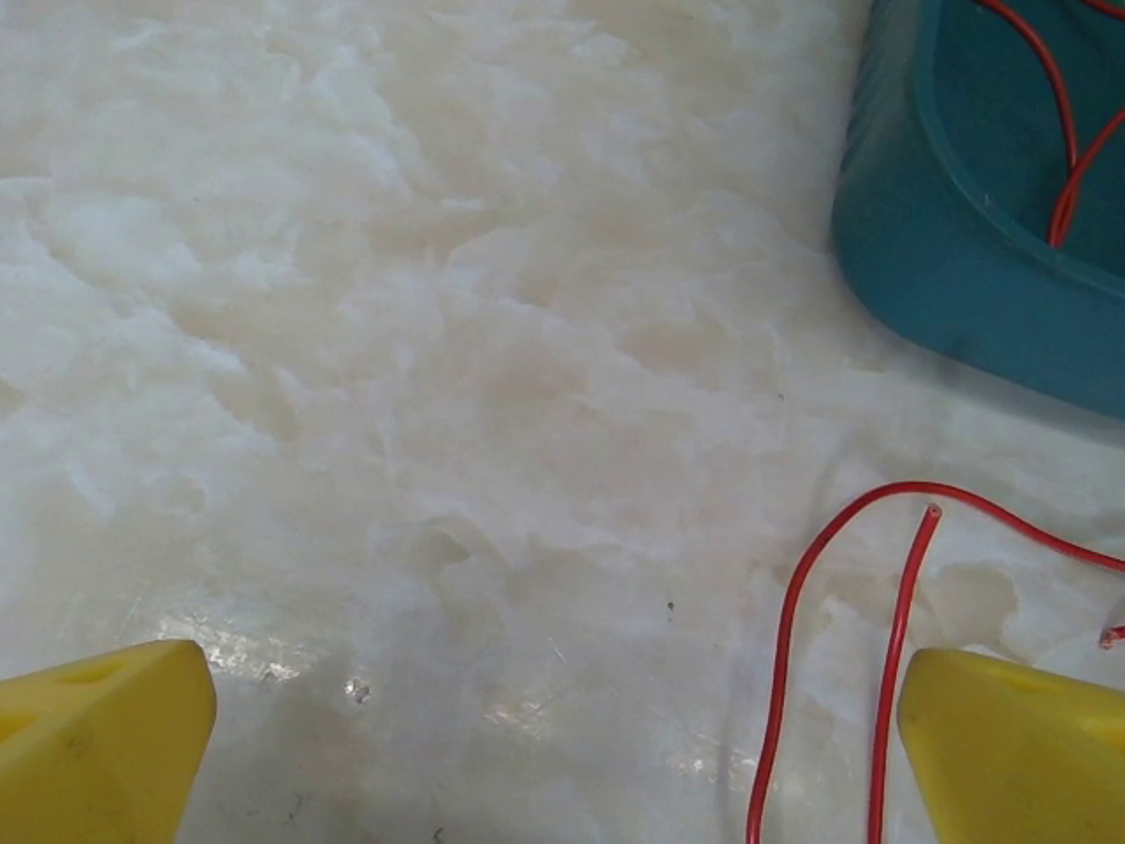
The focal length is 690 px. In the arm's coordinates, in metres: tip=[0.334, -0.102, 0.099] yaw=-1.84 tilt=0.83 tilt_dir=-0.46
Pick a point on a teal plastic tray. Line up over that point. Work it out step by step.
Teal plastic tray: at (955, 162)
Where the gripper would land: (486, 683)
Error right in the picture ≈ 0.100 m
Error up in the picture ≈ 0.116 m
Picture right, in the arm's axes = (cos(yaw), sin(yaw)) = (cos(-1.84), sin(-1.84)) = (-0.266, -0.964)
Picture up, in the arm's axes = (-sin(yaw), cos(yaw)) = (0.964, -0.266)
Move = error right × picture right + error up × picture up = 0.100 × (-0.266, -0.964) + 0.116 × (0.964, -0.266) = (0.085, -0.127) m
New position = tip + move = (0.334, -0.102) + (0.085, -0.127) = (0.419, -0.229) m
Length of the move = √(0.085² + (-0.127)²) = 0.153 m
Lined up before moving (within 0.02 m)? 0.153 ≥ 0.02, so no
